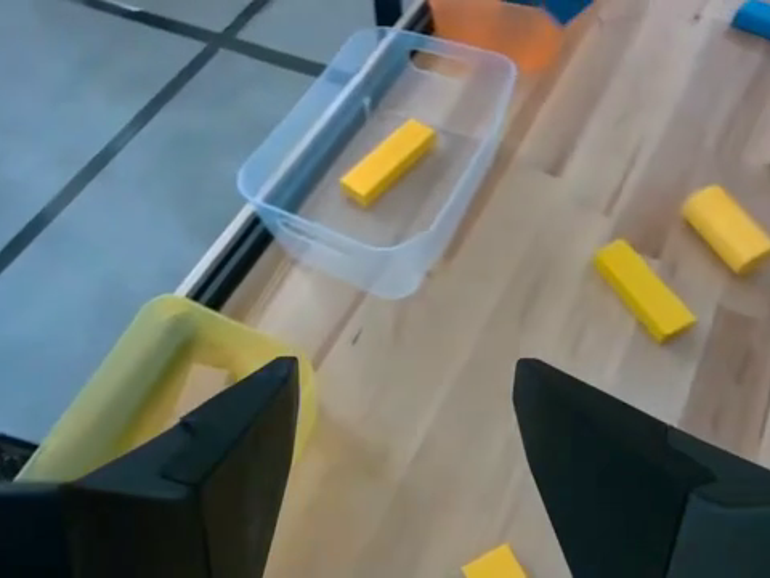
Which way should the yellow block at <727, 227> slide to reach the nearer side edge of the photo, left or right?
right
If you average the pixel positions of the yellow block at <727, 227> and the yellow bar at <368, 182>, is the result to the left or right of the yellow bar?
right
